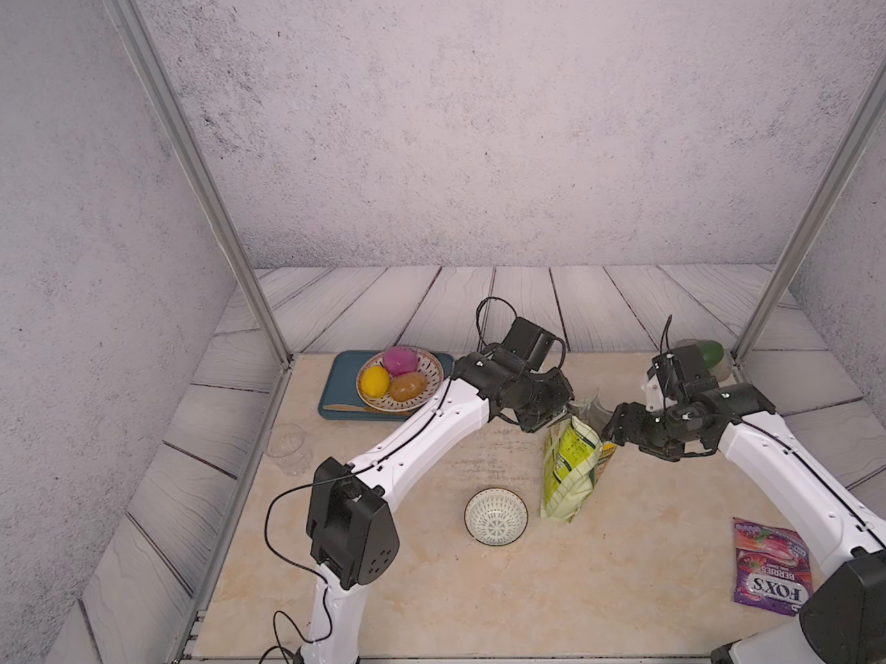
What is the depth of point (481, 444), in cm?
106.8
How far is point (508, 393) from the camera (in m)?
0.621
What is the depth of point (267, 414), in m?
1.183
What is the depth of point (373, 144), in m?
0.886
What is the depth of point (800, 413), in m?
1.055
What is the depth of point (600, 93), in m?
0.824
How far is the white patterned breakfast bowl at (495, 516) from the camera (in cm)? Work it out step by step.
Edges: (473, 538), (517, 494)
Real size ~ 11.8 cm
Apparent size = sqrt((517 - 473)**2 + (538 - 494)**2) = 62 px
Focal length ~ 480 px
Distance = focal length * real size / apparent size = 480 * 11.8 / 62 = 91.4 cm
